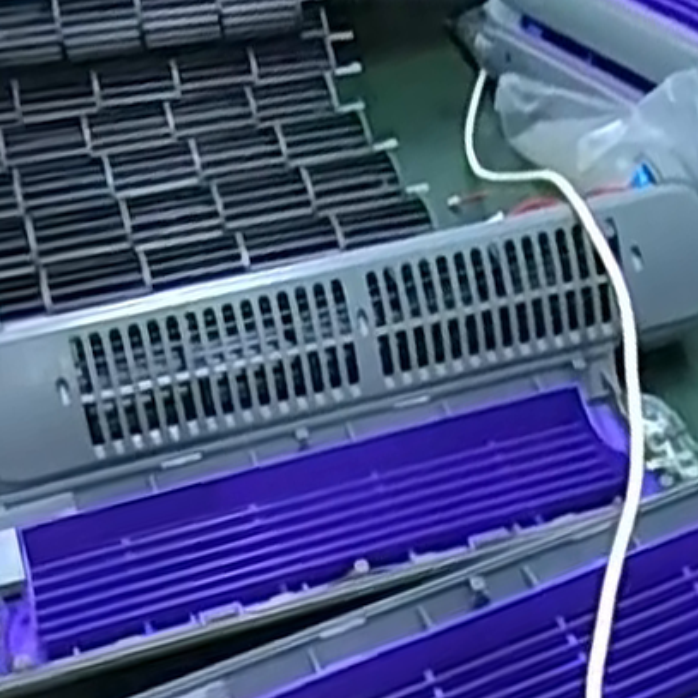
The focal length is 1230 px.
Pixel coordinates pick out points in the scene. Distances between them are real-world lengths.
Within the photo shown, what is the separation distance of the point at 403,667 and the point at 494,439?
0.11 metres

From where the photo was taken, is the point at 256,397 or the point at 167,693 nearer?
the point at 167,693

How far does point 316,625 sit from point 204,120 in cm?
30.8

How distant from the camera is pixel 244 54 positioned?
25.86 inches

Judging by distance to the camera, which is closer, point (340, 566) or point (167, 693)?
point (167, 693)

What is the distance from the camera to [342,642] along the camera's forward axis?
0.40 metres

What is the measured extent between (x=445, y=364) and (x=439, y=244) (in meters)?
0.05

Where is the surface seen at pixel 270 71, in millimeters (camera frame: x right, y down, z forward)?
(-42, -150, 657)

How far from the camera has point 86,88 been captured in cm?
64.5

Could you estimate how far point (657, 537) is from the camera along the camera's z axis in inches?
16.68

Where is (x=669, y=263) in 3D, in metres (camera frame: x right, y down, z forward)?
(0.129, -0.035, 0.502)

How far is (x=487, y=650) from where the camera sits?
402 millimetres

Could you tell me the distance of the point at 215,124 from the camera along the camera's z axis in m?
0.62

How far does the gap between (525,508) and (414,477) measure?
43mm

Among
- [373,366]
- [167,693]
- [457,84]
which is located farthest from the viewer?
[457,84]

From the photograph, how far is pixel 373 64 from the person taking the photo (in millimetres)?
723

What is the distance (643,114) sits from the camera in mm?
544

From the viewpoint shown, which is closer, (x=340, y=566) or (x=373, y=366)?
(x=340, y=566)

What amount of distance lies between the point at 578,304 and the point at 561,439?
0.189 ft

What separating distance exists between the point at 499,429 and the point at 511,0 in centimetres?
27.5

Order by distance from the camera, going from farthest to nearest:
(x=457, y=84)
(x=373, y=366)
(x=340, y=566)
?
(x=457, y=84) > (x=373, y=366) > (x=340, y=566)

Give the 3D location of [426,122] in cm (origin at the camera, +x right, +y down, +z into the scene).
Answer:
(4.2, -12.3, 66.6)

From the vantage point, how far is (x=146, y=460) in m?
0.46
